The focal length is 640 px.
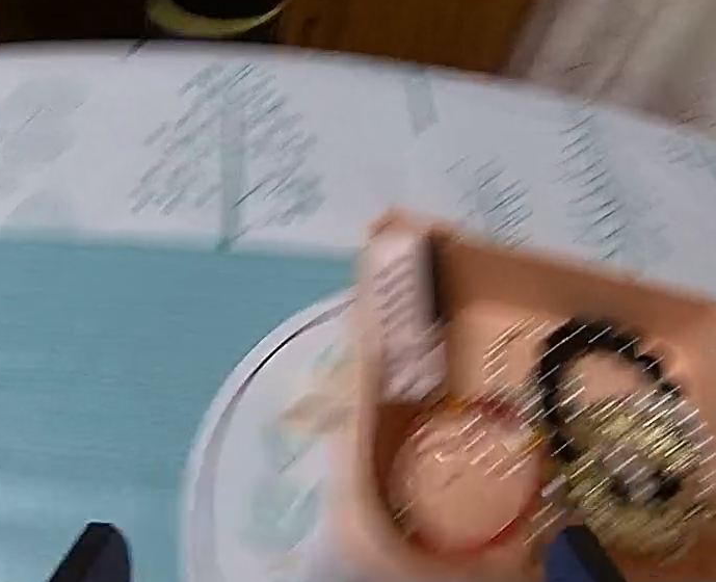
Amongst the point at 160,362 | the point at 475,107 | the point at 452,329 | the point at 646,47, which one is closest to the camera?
the point at 160,362

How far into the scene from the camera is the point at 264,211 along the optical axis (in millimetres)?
289

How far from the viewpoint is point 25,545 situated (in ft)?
0.629

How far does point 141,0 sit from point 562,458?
1.304m

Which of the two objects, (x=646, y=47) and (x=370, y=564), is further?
(x=646, y=47)

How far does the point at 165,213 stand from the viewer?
278mm

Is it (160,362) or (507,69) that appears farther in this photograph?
(507,69)

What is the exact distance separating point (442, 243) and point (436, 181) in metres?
0.085

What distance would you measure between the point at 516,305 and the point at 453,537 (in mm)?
105

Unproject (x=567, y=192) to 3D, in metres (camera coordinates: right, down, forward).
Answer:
(0.116, -0.056, 0.339)

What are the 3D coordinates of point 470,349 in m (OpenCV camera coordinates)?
(0.048, 0.024, 0.269)

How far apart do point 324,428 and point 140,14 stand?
127.4cm

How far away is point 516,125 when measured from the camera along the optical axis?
1.182 feet

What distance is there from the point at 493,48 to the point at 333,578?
91.0cm

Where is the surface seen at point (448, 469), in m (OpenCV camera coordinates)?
(0.035, 0.068, 0.239)

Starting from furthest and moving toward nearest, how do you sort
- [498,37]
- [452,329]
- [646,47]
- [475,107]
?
1. [498,37]
2. [646,47]
3. [475,107]
4. [452,329]

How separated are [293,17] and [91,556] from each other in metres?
0.927

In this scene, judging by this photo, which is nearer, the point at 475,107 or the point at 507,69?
the point at 475,107

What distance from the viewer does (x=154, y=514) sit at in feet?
0.686

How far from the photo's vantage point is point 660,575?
0.630ft

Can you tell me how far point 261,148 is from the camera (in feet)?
1.014

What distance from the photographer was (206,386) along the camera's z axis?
239mm

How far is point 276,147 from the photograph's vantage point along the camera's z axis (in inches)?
12.28
